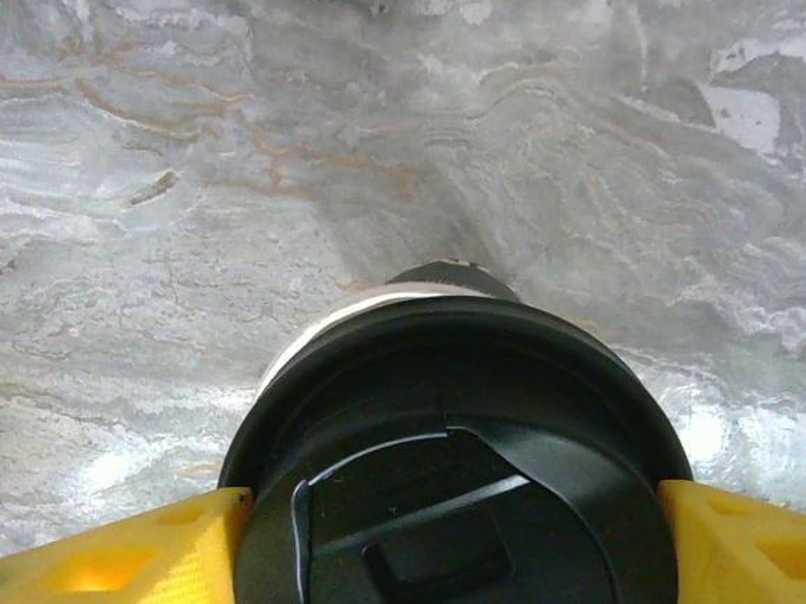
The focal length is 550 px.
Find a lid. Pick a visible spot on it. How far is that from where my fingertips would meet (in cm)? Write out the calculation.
Where the fingertips would meet: at (454, 513), depth ≈ 9.3 cm
Lid: at (453, 461), depth ≈ 7.8 cm
Ahead = object depth - fingertip depth = 7.8 - 9.3 = -1.5 cm
Right of the fingertips ≈ 0.0 cm
Down from the fingertips ≈ -1.3 cm
Total distance = √(ahead² + right² + down²) = √((-1.5)² + 0.0² + (-1.3)²) = 2.0 cm
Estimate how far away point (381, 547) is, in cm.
8.4
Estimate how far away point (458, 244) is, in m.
0.225
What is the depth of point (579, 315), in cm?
23.0
